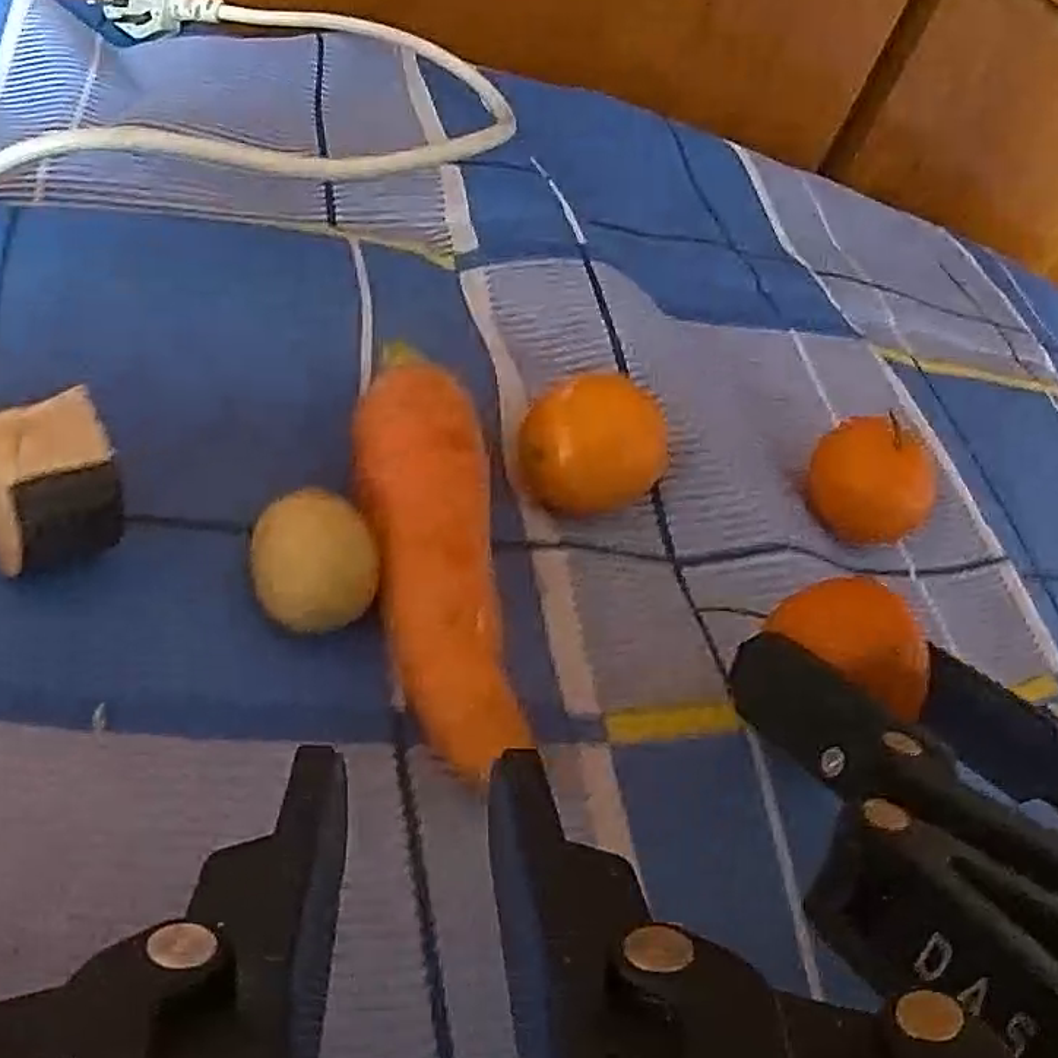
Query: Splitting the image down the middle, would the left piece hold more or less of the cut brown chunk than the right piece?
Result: more
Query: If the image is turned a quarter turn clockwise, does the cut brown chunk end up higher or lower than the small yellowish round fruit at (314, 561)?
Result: higher
